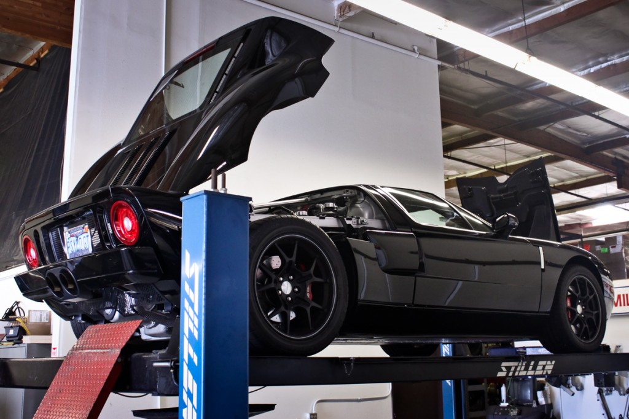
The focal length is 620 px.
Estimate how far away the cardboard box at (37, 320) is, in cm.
541.4
